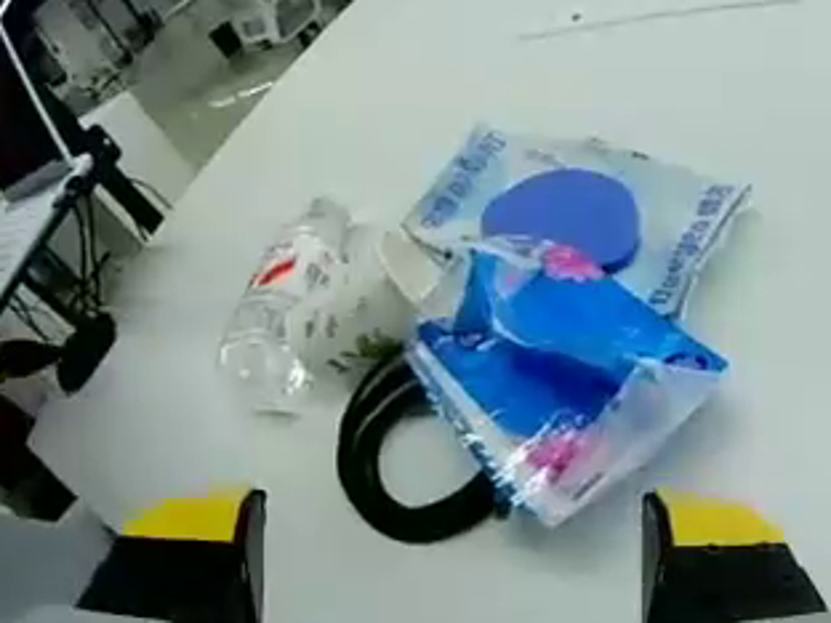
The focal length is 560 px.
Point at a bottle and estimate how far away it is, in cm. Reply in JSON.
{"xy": [257, 355], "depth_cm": 34.5}
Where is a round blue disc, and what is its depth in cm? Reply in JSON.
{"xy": [576, 208], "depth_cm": 34.2}
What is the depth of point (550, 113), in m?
0.45
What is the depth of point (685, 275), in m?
0.26
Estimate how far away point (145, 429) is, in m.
0.40
